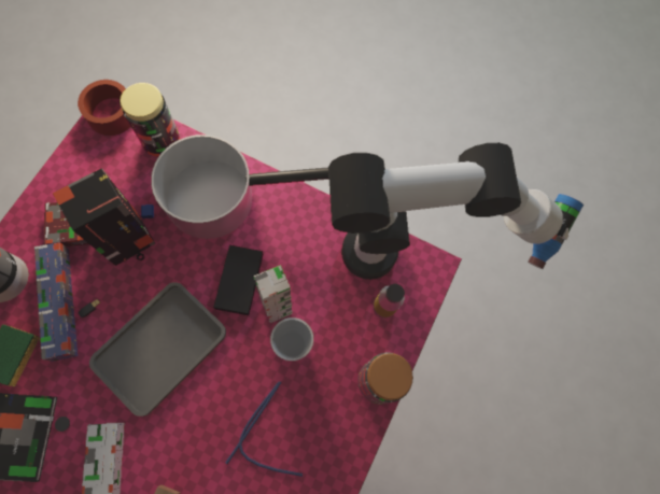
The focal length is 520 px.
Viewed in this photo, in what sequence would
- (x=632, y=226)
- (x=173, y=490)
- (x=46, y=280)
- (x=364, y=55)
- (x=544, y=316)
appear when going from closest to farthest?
1. (x=173, y=490)
2. (x=46, y=280)
3. (x=544, y=316)
4. (x=632, y=226)
5. (x=364, y=55)

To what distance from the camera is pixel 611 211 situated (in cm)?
179.3

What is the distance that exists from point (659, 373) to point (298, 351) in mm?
1303

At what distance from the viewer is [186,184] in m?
1.02

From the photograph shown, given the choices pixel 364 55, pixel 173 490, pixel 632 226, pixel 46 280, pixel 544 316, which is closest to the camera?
pixel 173 490

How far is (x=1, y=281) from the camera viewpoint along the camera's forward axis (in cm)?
87.8

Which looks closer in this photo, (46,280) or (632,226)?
(46,280)

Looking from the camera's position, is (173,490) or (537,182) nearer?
(173,490)

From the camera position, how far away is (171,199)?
1.01 meters

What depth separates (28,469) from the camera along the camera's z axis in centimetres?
84.4

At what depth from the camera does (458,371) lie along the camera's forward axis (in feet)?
5.24

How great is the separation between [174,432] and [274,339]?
0.23 meters

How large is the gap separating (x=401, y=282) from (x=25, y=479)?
708mm

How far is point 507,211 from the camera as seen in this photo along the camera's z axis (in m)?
0.80

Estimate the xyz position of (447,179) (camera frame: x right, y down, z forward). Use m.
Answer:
(0.165, -0.095, 0.737)

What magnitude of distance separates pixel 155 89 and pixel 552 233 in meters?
0.72

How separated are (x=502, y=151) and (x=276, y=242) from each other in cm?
44.3

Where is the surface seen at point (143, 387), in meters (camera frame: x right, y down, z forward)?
(-0.320, 0.242, 0.900)

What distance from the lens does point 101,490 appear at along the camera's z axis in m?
0.82

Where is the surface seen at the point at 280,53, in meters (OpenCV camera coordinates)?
(-0.181, -0.708, 1.919)

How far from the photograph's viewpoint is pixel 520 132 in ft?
6.14

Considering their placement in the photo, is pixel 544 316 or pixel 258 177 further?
pixel 544 316

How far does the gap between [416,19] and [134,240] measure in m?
1.53
